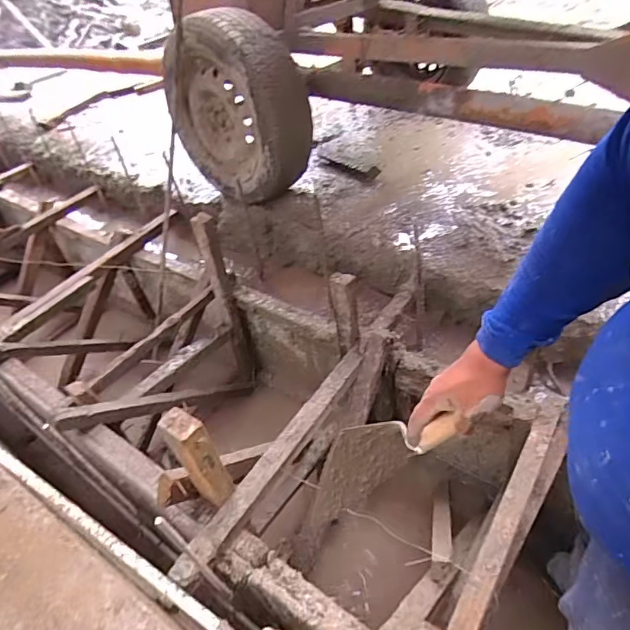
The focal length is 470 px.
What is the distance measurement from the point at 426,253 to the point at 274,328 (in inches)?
20.61

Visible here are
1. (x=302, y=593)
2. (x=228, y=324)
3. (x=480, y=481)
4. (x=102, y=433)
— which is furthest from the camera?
(x=228, y=324)

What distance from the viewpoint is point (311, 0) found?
6.157 ft

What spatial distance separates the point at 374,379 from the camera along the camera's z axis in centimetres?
114.6

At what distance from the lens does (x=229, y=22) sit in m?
1.243

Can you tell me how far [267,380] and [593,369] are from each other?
1365 mm

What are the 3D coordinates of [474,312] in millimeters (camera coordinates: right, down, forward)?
(437, -6, 1298)

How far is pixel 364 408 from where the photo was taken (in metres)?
1.176

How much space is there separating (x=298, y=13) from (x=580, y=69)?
2.800ft

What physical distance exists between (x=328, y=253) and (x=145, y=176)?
3.078 feet

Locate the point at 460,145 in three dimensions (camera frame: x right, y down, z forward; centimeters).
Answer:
(54.2, -63.1, 176.8)

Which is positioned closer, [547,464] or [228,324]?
[547,464]

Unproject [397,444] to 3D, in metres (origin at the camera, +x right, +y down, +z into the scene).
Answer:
(0.124, 0.194, 0.713)

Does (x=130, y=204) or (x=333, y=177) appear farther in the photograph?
(x=130, y=204)

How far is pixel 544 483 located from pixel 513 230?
0.718 metres

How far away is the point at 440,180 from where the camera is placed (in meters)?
1.635

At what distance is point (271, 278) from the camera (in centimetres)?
164.7

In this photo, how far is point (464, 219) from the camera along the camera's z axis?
145.2cm

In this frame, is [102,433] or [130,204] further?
[130,204]

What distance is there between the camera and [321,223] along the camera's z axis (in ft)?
5.017

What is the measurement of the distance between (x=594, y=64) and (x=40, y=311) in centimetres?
163.6

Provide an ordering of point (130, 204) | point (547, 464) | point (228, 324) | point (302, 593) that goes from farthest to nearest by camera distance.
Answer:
point (130, 204), point (228, 324), point (547, 464), point (302, 593)

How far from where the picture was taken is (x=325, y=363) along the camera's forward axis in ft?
4.640
